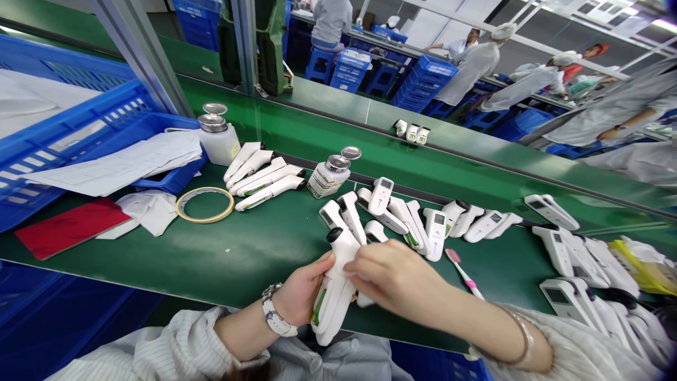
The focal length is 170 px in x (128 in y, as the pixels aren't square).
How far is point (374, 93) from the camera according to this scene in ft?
9.301

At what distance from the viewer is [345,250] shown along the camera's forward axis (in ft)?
0.739

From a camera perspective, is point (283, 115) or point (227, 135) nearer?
point (227, 135)

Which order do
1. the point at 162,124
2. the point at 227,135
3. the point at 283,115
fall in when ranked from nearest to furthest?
the point at 227,135 → the point at 162,124 → the point at 283,115

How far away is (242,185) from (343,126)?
509 millimetres

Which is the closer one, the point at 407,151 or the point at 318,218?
the point at 318,218

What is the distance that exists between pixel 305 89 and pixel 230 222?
0.831m

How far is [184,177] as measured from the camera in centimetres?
26.5

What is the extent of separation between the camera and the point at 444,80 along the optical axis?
2.077 meters

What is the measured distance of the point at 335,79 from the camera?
7.117 ft

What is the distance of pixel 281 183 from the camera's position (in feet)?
1.053

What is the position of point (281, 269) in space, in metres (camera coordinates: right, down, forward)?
(-0.091, 0.168, 0.258)

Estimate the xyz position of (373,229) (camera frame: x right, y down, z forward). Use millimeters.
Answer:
(65, 96, 325)

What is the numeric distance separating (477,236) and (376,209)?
27.9cm

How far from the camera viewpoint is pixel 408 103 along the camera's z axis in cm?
247.7

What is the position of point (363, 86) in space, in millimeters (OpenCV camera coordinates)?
(387, -2245, 2845)

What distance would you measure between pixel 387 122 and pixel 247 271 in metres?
0.815

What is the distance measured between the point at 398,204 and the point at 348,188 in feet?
0.392

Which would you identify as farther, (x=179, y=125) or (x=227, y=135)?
(x=179, y=125)

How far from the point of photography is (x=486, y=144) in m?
1.206

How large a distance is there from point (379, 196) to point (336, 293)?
0.233 metres

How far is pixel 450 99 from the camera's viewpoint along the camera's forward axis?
8.426ft

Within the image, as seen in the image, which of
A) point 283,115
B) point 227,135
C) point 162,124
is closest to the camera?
point 227,135
